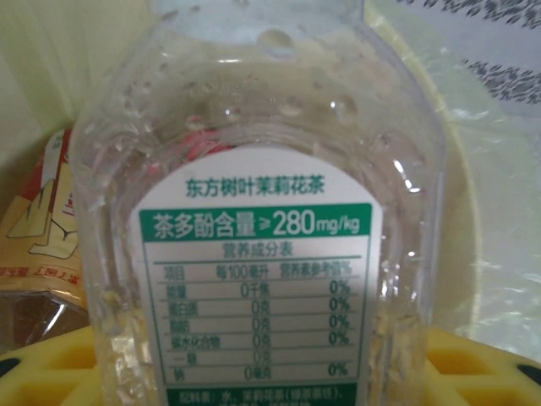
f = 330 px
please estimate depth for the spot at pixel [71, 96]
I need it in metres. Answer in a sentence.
The camera sees the spot at pixel [71, 96] at a depth of 0.218 m.

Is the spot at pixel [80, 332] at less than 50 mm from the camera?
No

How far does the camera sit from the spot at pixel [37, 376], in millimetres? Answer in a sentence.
The spot at pixel [37, 376] lies at roughly 58 mm from the camera.

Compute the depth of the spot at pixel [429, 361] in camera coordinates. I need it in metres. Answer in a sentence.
In camera coordinates, the spot at pixel [429, 361] has a depth of 0.069 m.

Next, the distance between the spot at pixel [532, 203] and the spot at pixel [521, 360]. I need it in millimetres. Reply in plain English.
Straight-line distance, the spot at pixel [532, 203] to the spot at pixel [521, 360]: 108 mm.

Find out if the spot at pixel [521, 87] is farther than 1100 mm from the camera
No

